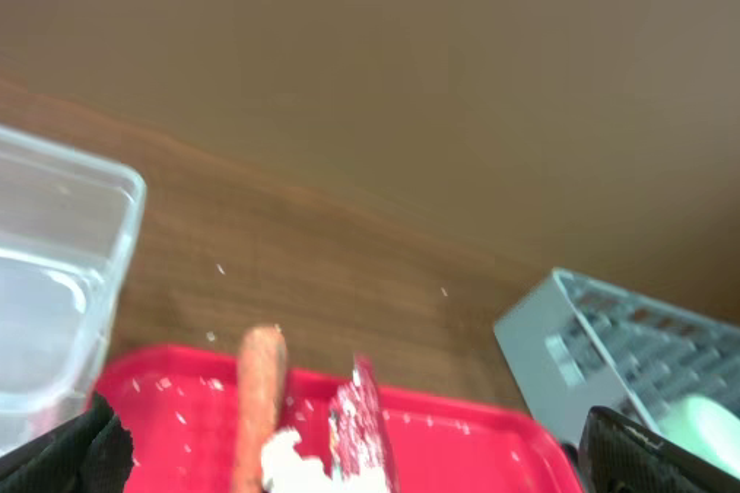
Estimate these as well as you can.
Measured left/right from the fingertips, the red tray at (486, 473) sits 4.4 inches right.
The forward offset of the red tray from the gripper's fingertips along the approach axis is 8.3 inches.
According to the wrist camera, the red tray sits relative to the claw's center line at 10.4 inches down.
